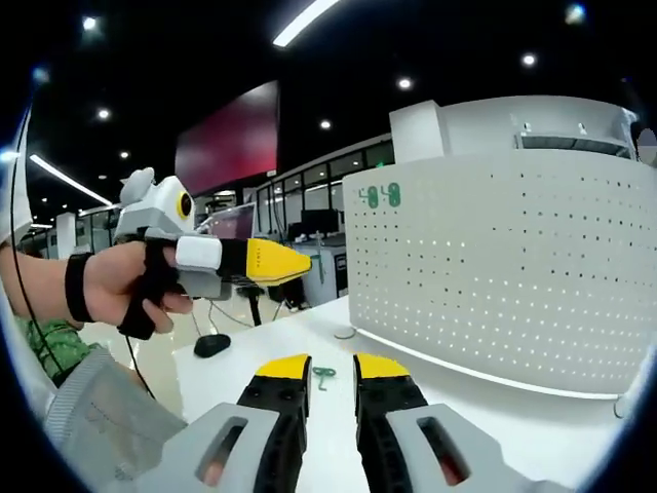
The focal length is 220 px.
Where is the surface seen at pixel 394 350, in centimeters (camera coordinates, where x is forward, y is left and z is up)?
(41.2, -13.4, -20.5)

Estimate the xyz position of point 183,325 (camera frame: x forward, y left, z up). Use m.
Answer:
(2.043, 1.764, -0.850)

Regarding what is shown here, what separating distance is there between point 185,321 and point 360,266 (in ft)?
8.55

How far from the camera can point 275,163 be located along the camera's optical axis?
57.3 cm

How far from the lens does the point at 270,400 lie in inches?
2.37

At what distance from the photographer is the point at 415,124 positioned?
2.30 metres

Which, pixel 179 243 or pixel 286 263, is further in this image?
pixel 286 263

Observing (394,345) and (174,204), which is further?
(394,345)

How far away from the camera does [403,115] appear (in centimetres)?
238.3

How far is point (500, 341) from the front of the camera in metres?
0.24

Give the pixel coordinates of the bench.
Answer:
(534, 431)

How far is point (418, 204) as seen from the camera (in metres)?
0.34

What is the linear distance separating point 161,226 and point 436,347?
1.444ft

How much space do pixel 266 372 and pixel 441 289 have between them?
12.96 inches

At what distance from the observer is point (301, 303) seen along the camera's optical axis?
2730 mm

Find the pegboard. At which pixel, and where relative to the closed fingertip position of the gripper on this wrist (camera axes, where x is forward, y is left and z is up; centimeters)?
(513, 267), offset (10.0, -24.8, 3.6)

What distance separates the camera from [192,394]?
265mm

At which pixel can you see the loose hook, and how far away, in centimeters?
(324, 376), 35.1 centimeters

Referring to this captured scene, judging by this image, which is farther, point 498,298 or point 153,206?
point 498,298

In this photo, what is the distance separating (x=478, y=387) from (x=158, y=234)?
45.7cm
